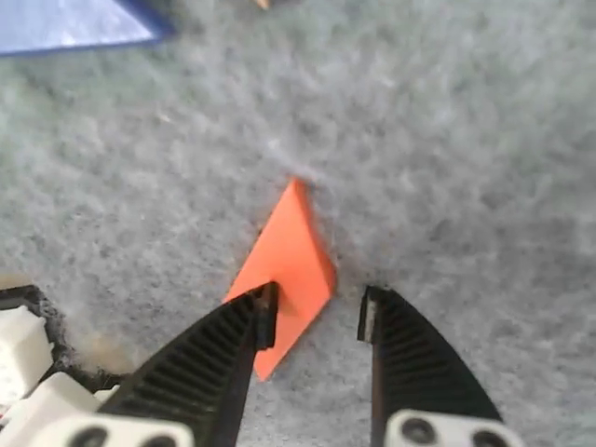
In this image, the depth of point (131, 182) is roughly 125 mm.
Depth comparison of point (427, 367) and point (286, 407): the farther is point (286, 407).
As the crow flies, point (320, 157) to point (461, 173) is 34 mm.
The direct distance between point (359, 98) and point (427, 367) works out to 61 mm.
